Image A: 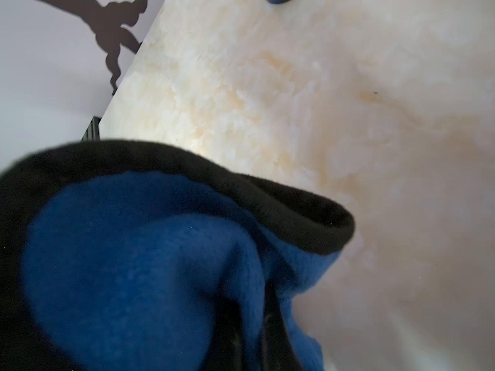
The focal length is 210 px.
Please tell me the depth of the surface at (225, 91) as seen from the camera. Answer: 25.1 centimeters
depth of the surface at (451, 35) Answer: 14.2 centimeters
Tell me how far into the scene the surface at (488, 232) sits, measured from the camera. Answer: 11.2 centimeters
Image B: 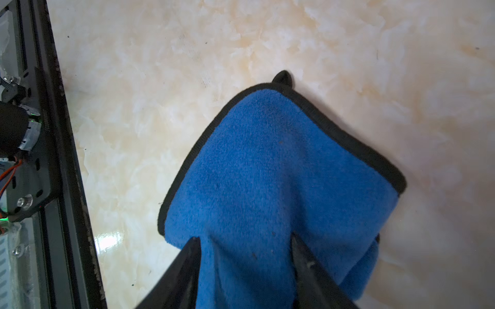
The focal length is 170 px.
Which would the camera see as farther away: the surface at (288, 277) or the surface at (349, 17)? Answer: the surface at (349, 17)
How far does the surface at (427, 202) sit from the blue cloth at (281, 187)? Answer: 12.8 centimeters
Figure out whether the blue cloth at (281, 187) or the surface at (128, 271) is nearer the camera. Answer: the blue cloth at (281, 187)
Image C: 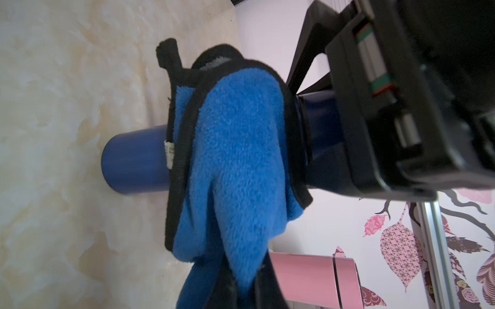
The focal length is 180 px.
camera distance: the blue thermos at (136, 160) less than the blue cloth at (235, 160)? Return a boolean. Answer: false
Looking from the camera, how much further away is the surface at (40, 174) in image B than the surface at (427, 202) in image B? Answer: 7.6 centimeters
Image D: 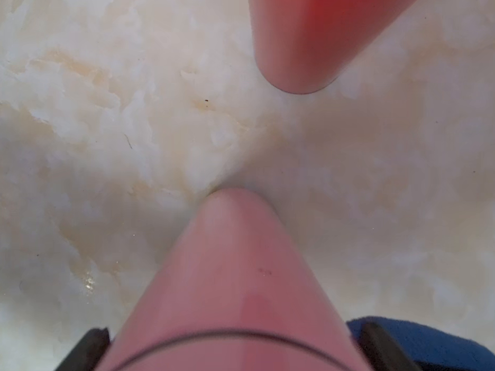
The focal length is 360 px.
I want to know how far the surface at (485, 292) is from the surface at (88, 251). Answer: 27.4 centimeters
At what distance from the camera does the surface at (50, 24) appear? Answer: 25.2 centimeters
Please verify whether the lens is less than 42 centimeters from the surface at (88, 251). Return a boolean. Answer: true
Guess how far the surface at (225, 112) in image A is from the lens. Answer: 23.9 centimeters
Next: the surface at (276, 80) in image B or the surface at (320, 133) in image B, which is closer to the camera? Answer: the surface at (320, 133) in image B
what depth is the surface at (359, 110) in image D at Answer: 25.3 centimeters
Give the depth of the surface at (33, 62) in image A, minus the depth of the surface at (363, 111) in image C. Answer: 35.1 centimeters
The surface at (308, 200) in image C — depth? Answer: 11.1 centimeters
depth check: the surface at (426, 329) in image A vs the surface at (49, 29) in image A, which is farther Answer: the surface at (49, 29) in image A
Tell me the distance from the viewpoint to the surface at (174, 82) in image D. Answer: 25.4 centimeters
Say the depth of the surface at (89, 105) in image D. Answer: 25.6 centimeters
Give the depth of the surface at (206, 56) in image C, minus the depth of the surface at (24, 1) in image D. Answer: -15.2 centimeters
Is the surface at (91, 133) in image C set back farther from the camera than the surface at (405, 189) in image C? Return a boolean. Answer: true
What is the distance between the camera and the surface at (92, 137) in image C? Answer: 18.0 centimeters
